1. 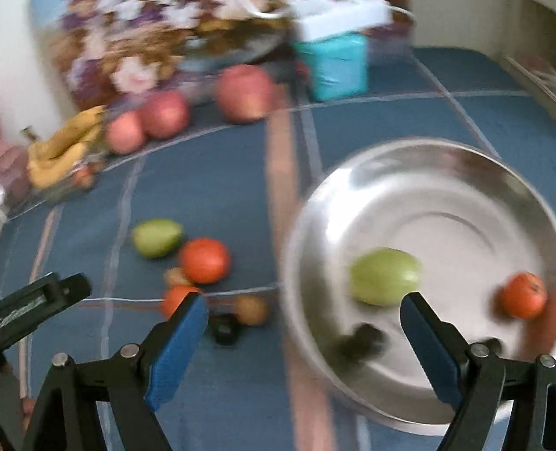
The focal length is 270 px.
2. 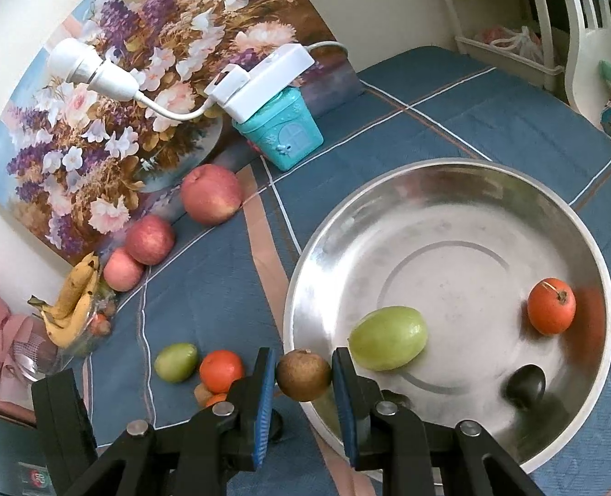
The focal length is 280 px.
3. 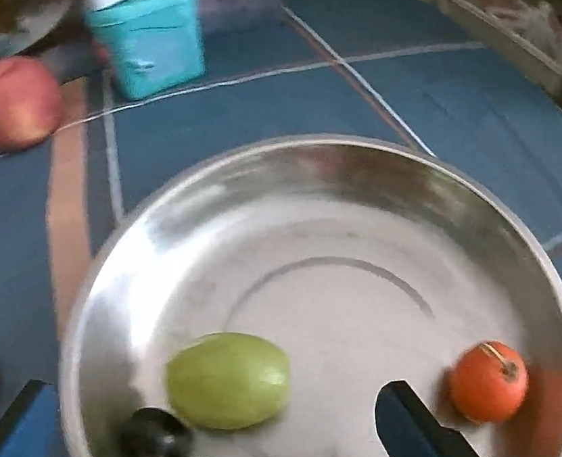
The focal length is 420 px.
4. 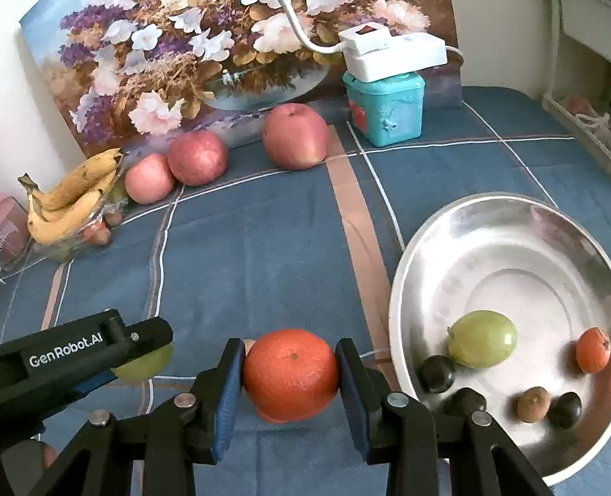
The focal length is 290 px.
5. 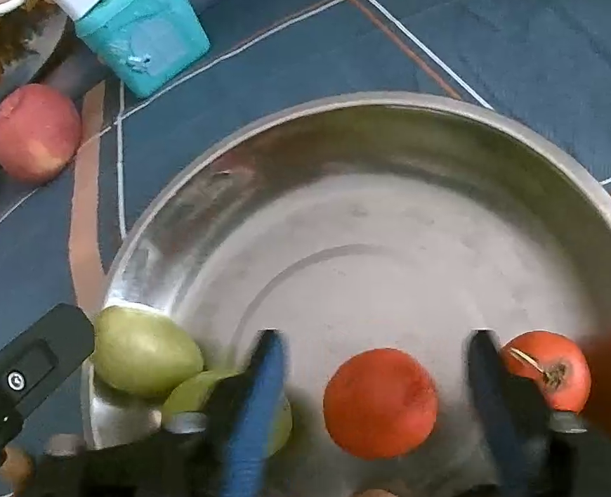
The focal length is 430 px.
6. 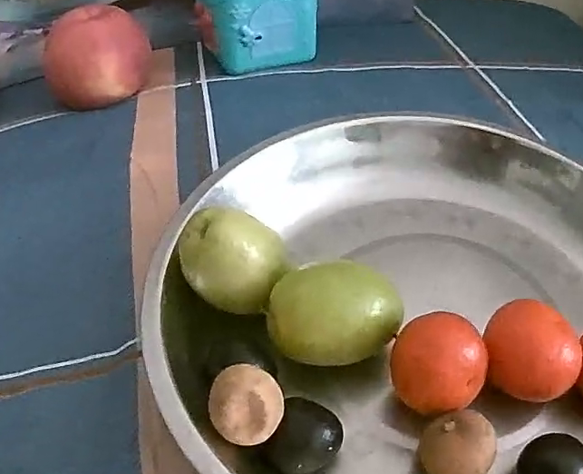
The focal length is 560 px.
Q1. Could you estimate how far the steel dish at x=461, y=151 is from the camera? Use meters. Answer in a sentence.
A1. I'd estimate 0.284 metres.

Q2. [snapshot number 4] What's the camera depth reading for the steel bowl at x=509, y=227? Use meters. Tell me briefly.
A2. 0.217 metres.

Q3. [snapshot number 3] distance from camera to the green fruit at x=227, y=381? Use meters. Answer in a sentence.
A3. The camera is 0.146 metres from the green fruit at x=227, y=381.

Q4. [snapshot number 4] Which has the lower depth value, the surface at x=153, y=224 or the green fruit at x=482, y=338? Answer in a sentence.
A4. The green fruit at x=482, y=338 sits closer.

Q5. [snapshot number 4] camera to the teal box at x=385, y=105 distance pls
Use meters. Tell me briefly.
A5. Somewhere near 0.280 metres.

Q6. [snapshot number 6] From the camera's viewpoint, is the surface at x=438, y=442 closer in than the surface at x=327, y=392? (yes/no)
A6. Yes

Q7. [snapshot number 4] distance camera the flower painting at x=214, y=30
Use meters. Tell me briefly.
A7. 0.273 metres or so.

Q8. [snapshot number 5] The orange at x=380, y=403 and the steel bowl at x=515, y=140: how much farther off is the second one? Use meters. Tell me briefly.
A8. By about 0.025 metres.

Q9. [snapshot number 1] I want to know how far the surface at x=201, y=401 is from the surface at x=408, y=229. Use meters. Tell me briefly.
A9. roughly 0.221 metres

